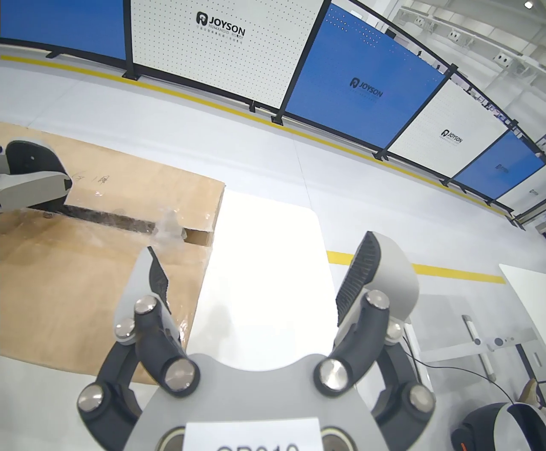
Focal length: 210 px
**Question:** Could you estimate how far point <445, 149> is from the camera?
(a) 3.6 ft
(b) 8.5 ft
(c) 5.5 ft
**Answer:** (b)

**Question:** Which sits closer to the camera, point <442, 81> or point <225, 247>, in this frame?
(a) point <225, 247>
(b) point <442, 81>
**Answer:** (a)

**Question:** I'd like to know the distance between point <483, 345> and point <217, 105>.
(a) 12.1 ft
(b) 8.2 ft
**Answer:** (b)

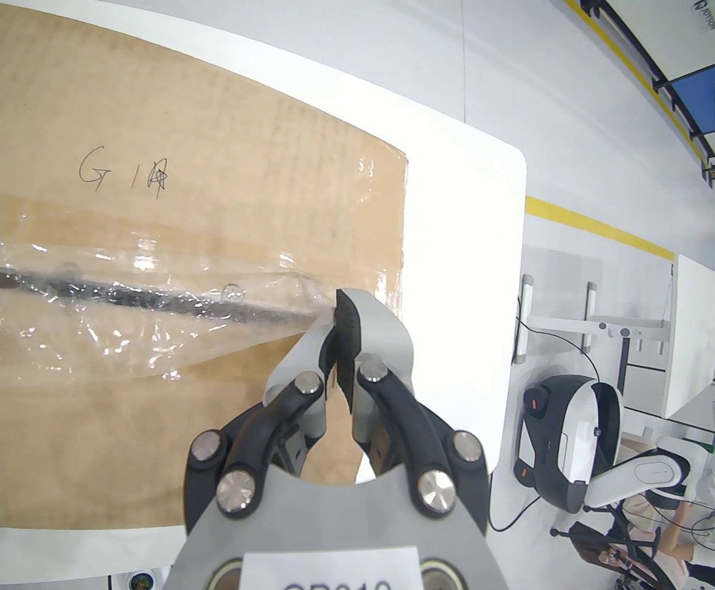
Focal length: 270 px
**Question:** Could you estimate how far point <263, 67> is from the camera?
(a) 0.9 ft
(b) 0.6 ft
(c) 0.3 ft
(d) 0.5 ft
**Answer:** (a)

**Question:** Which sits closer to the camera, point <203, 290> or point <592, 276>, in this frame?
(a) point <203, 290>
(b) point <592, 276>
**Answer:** (a)

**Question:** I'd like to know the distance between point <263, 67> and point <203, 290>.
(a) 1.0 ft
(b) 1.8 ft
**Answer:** (a)

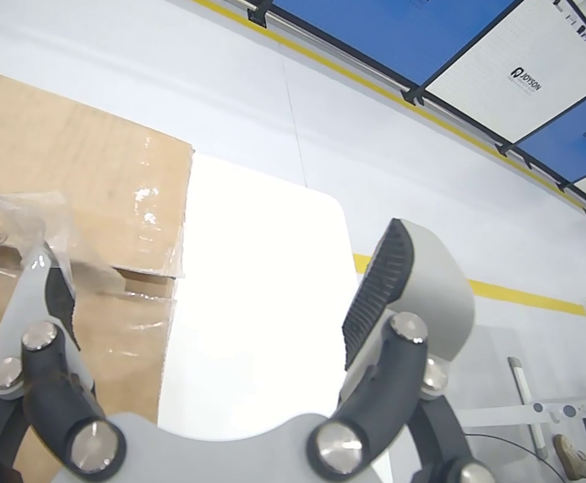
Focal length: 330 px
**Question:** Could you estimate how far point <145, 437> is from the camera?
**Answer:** 0.2 ft

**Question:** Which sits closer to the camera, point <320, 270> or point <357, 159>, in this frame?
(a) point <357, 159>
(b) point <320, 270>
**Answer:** (b)

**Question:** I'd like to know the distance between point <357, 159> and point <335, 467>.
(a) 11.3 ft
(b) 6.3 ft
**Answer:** (b)

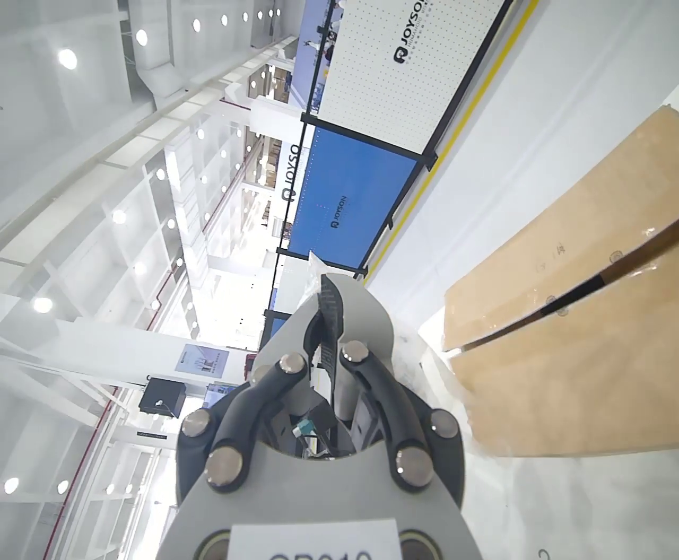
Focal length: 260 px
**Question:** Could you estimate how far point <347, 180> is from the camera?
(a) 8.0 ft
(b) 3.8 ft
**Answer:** (a)

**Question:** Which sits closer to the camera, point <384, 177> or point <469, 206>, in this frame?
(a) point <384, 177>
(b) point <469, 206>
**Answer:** (b)

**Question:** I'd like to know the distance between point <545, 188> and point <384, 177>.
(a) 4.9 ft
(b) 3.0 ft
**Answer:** (a)

